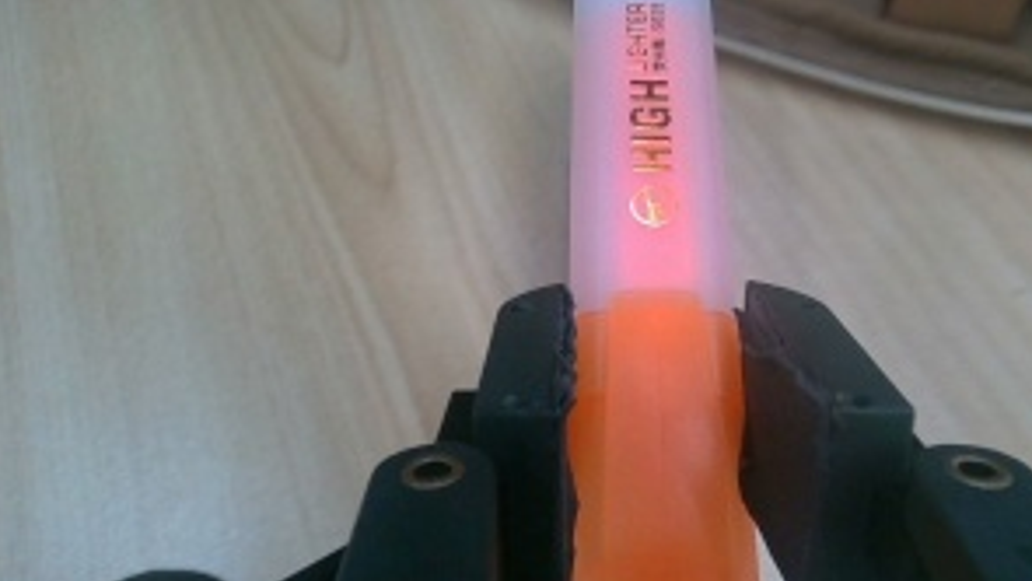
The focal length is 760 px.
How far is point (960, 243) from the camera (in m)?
0.15
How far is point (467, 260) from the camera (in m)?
0.16
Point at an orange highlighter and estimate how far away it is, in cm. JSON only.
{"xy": [666, 537], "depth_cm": 7.5}
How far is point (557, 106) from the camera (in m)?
0.17
